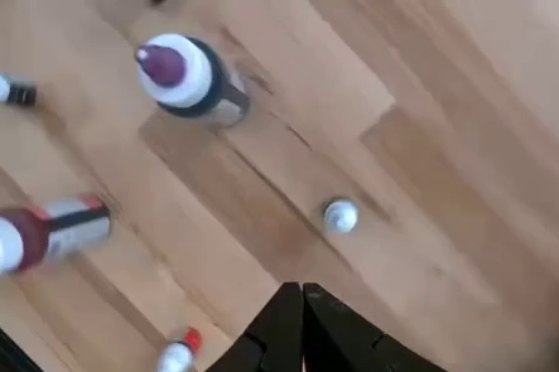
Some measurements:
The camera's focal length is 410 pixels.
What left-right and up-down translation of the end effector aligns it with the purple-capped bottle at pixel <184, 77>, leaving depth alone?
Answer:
Left by 42 mm, up by 55 mm.
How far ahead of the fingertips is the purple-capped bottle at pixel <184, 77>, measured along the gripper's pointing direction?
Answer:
74 mm.
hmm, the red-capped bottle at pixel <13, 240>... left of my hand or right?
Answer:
Left.
